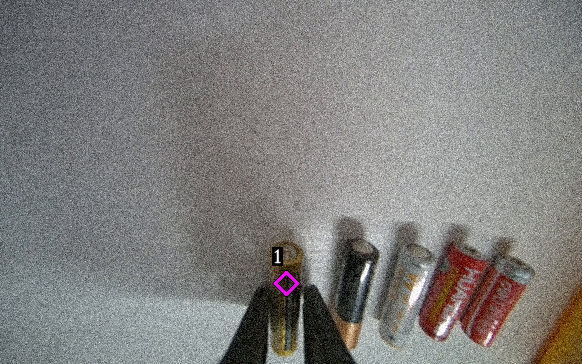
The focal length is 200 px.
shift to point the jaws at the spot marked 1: left: 0.1 cm / up: 1.8 cm
